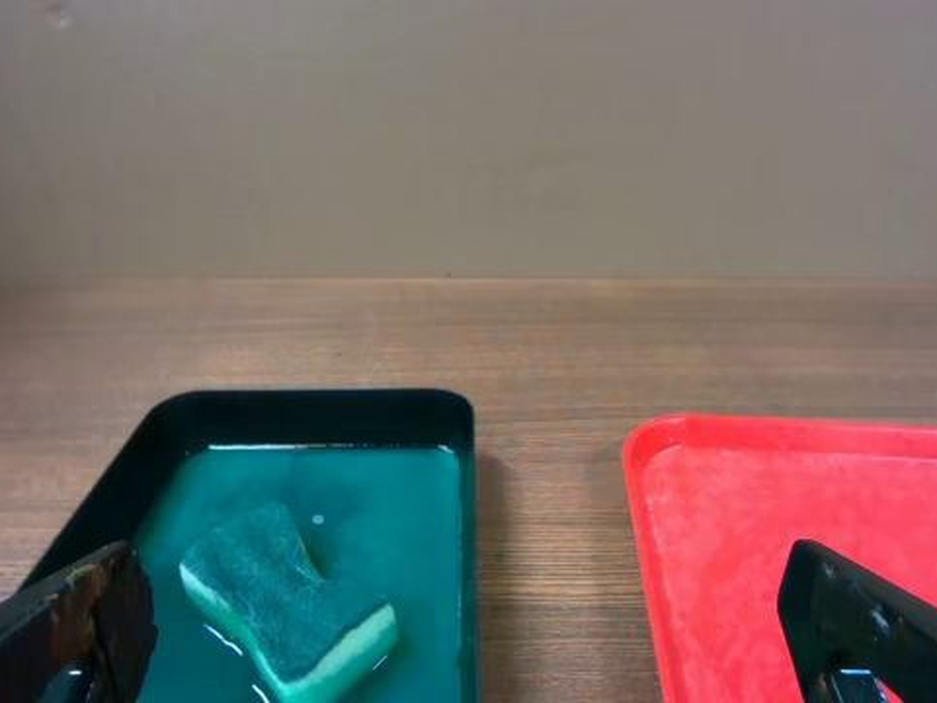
How far to the side of the end effector does the green sponge lie (m)? Just the number. Count right as positive.
-0.060

Determine if the end effector, advanced 0.2 m along its pointing direction, would still be short of the green sponge. Write 1 for yes and 0 for no.
0

Check the wrist cam and decide if the hand goes up or down to aim at the green sponge.
down

